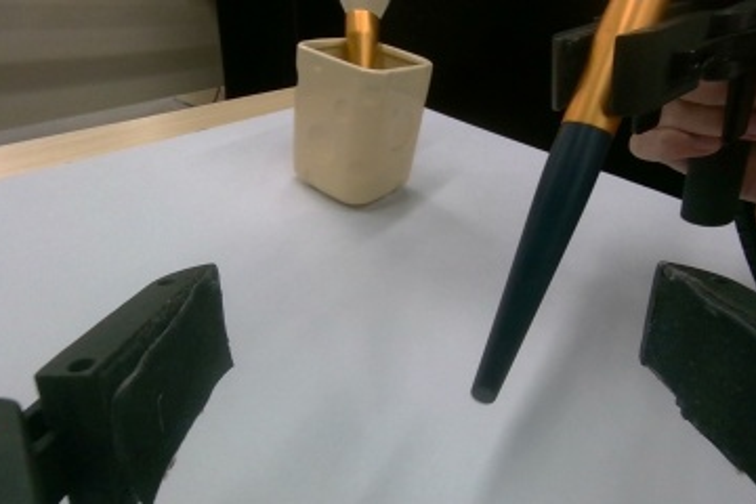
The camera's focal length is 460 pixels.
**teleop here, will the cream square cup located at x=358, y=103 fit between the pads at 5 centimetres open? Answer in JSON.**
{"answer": false}

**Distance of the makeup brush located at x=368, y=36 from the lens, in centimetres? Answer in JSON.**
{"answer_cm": 35.1}

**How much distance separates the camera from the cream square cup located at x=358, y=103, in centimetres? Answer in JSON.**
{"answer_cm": 30.9}

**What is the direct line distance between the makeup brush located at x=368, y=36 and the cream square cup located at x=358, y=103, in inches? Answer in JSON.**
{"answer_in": 3.1}

